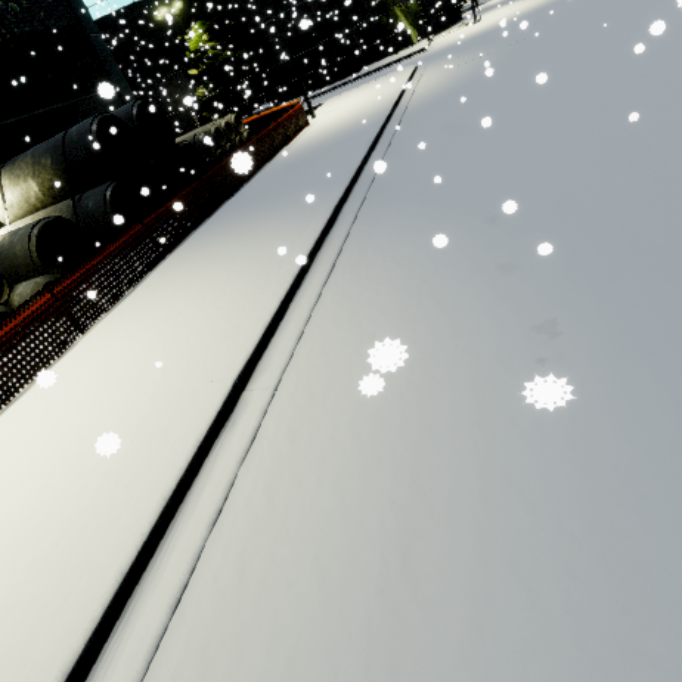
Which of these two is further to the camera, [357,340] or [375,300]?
[375,300]

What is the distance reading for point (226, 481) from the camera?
421 centimetres

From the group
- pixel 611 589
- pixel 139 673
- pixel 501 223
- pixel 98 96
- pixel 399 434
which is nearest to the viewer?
pixel 611 589

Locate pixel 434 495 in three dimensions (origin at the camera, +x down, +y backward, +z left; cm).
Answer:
(108, -349, -65)

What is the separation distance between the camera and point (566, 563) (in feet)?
9.32

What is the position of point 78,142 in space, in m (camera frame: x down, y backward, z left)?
(-5.82, -12.94, 7.67)

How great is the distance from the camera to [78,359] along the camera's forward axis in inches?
295

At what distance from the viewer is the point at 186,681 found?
119 inches

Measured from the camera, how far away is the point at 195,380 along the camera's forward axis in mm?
5523

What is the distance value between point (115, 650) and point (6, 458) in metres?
3.60

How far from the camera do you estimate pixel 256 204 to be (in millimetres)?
11826

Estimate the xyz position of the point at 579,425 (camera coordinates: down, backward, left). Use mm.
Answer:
(587, -3529, -1673)

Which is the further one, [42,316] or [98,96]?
[98,96]

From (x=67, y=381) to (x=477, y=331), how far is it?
19.5ft

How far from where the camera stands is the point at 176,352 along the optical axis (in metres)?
6.36

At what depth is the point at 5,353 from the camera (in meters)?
7.05

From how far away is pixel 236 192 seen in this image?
14.1 metres

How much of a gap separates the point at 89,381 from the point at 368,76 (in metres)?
31.8

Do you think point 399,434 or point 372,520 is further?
point 399,434

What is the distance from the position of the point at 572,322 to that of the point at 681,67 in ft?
26.3

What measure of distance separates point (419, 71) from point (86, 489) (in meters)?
24.1

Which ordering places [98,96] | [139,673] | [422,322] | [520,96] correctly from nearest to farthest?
[139,673], [422,322], [520,96], [98,96]

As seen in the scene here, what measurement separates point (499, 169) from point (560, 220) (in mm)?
2683
